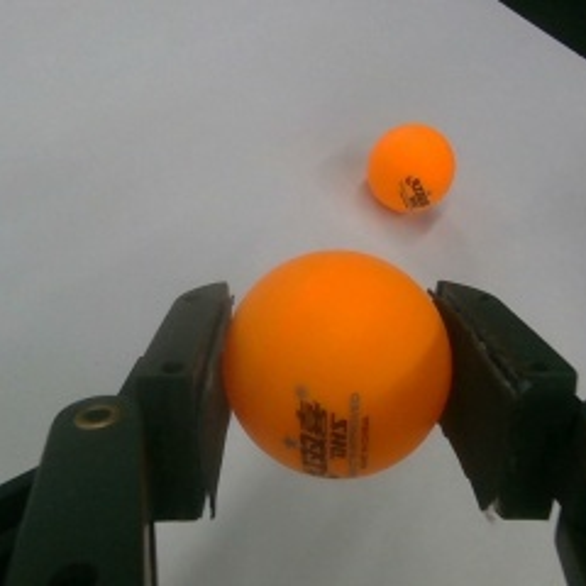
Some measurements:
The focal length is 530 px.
Which one is more distant from the lens: the loose ball seen at x=413, y=169 or the held orange ball seen at x=338, y=362?
the loose ball
For a 70 millimeters opening, is the loose ball seen at x=413, y=169 narrow enough?
yes
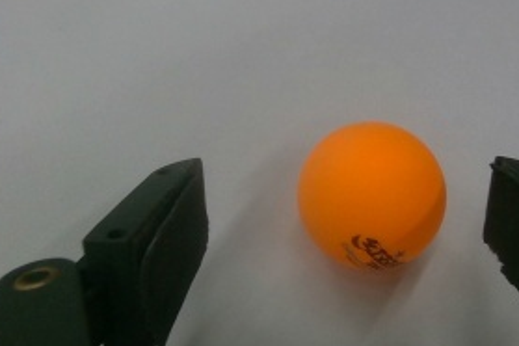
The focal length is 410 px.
Which one is more distant from the lens: the orange ball seen at x=371, y=192 or the bench seen at x=97, y=47?
the bench
For a 20 millimeters opening, is the orange ball seen at x=371, y=192 narrow enough?
no
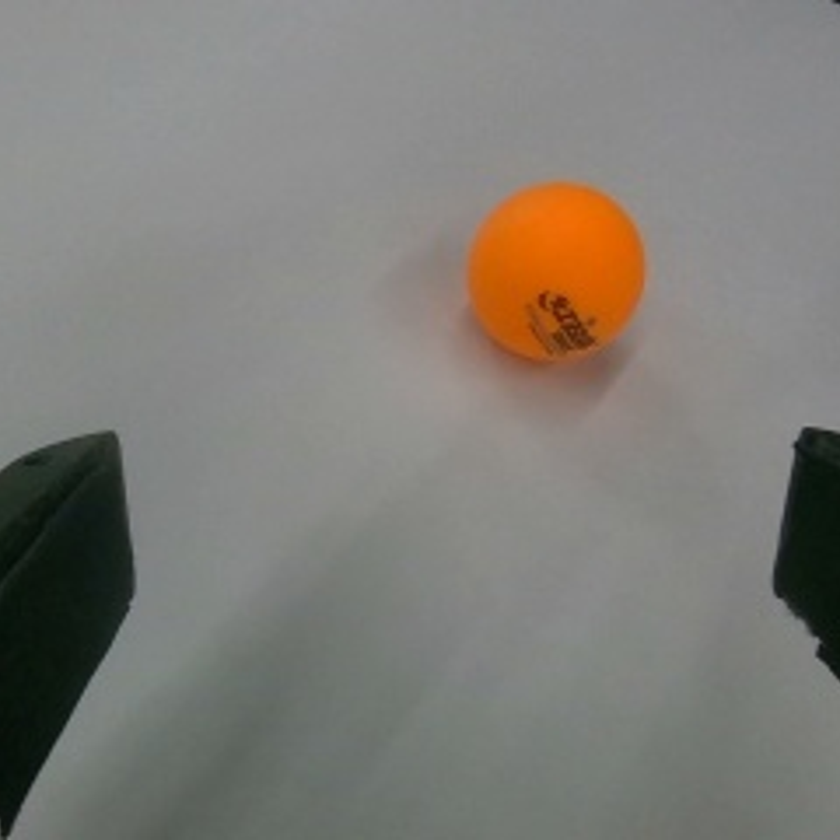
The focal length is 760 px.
For a 26 millimeters opening, is the ball seen at x=554, y=267 narrow enough?
no
